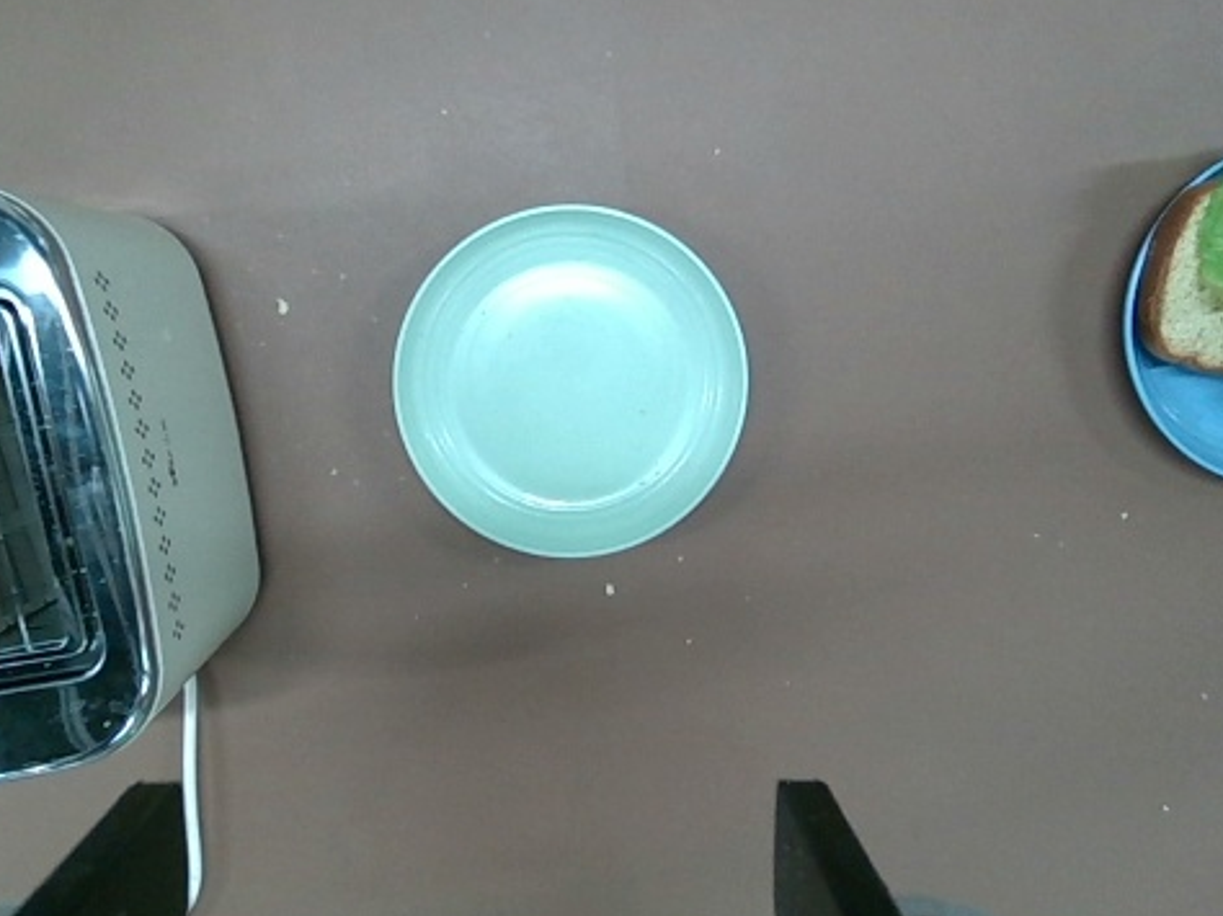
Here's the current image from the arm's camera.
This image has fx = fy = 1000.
Input: Would you need to add to the toaster's x-coordinate to reach the centre's x?
Output: yes
Input: Is the toaster closer to the image's left edge than to its right edge?
Output: yes
